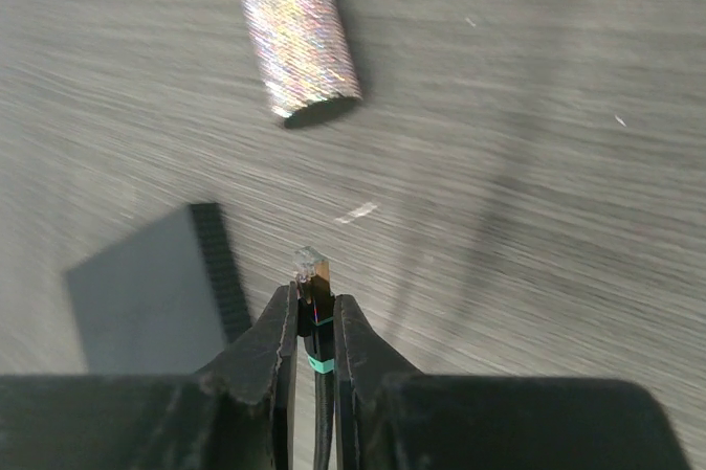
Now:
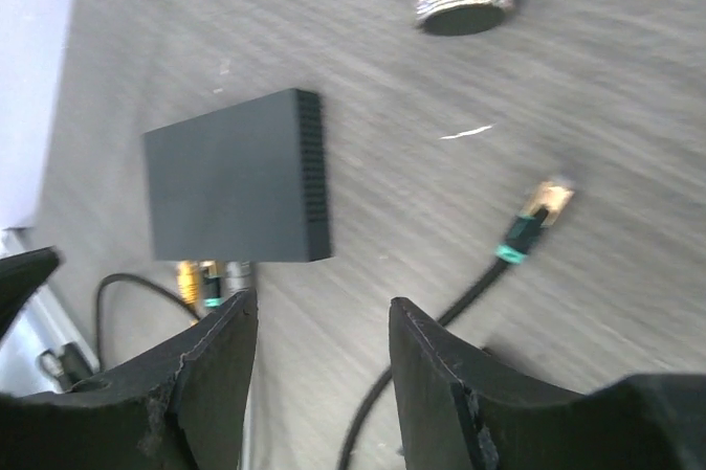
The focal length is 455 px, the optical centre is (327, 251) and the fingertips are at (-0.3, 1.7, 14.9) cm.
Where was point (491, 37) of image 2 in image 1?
[357, 119]
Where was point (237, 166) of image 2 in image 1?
[151, 289]
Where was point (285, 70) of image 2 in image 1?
[183, 184]
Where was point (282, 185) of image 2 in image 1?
[195, 300]
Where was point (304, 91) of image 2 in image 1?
[200, 204]
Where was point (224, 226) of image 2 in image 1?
[149, 353]
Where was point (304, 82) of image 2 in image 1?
[202, 192]
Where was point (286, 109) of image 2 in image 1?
[185, 227]
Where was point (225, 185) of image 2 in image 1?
[144, 310]
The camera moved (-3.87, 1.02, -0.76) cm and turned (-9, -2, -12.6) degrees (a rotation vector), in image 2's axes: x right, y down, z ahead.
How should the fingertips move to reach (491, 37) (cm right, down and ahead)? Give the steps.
Match in image 1: (357, 119)
Lens distortion: small
Without the rotation = (357, 119) rotated by (9, 2, 12.6) degrees = (413, 49)
Disparity in x = 413 − 491 = -78 px
Pixels from centre = 413 − 327 = 86 px
Depth = (focal length × move right − pixels from centre × move ahead) ÷ disparity = (455 × (-3.87) − 86 × (-0.76)) ÷ (-78) = (-1760.85 − (-65.36)) ÷ (-78) = -1695.49 ÷ (-78) = 21.7 cm
Right of the camera ≈ 7.9 cm
Down from the camera ≈ -10.4 cm
Offset = (right, down, depth) − fingertips = (7.9, -10.4, 21.7) − (-0.3, 1.7, 14.9) = (8.2, -12.1, 6.8) cm
Between the fingers? no
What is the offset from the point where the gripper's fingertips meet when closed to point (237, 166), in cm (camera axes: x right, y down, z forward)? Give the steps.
Match in image 1: (151, 289)
Lens distortion: small
Without the rotation = (151, 289) rotated by (9, 2, 12.6) degrees = (172, 181)
Disparity in x = 172 − 237 = -65 px
Pixels from centre = 172 − 327 = -155 px
Depth = (focal length × move right − pixels from centre × move ahead) ÷ disparity = (455 × (-3.87) − (-155) × (-0.76)) ÷ (-65) = (-1760.85 − 117.8) ÷ (-65) = -1878.65 ÷ (-65) = 28.9 cm
Right of the camera = (x − centre x) × depth ÷ focal length = (237 − 327) × 28.9 ÷ 455 = -5.7 cm
Down from the camera = (y − centre y) × depth ÷ focal length = (166 − 251) × 28.9 ÷ 455 = -5.4 cm
Offset = (right, down, depth) − fingertips = (-5.7, -5.4, 28.9) − (-0.3, 1.7, 14.9) = (-5.4, -7.1, 14.0) cm
Between the fingers? no
